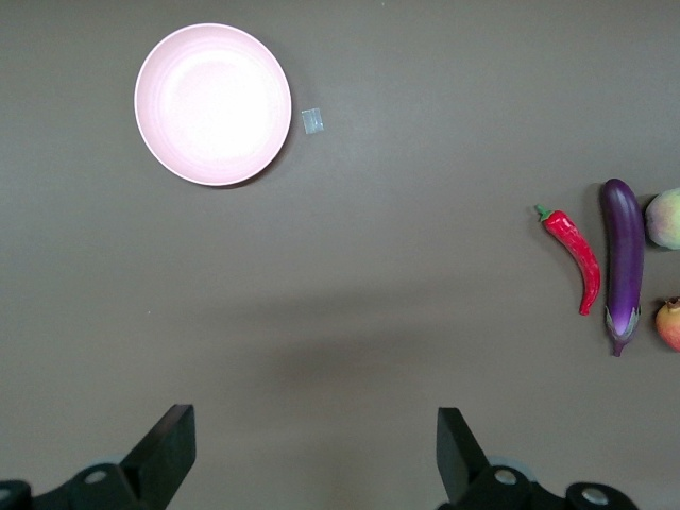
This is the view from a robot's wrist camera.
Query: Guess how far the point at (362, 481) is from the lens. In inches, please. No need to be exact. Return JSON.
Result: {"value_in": 24}
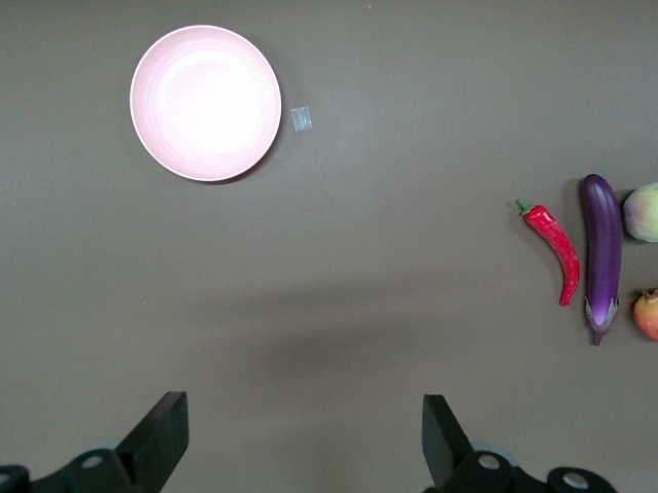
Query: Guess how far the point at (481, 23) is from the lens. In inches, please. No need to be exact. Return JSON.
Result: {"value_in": 21}
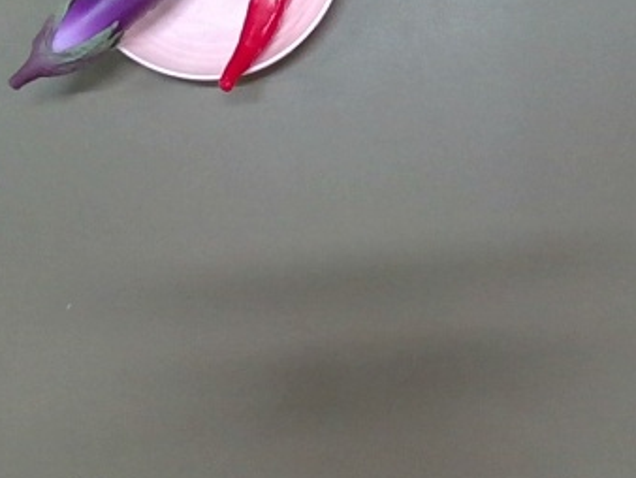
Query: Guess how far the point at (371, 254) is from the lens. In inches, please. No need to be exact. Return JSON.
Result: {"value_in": 22}
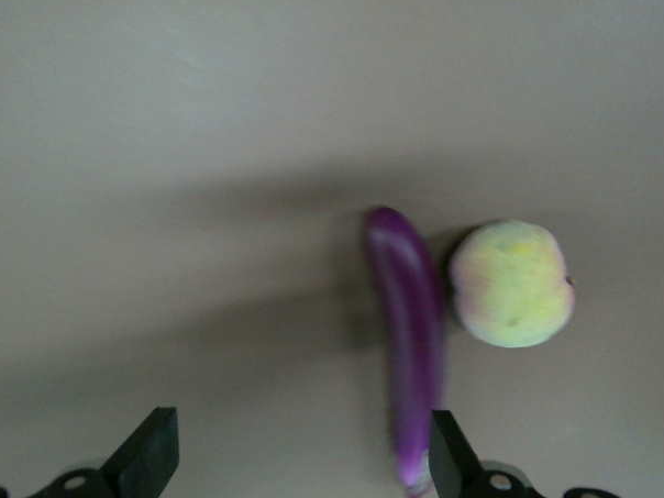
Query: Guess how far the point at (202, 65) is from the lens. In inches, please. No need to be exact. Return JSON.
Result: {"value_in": 10}
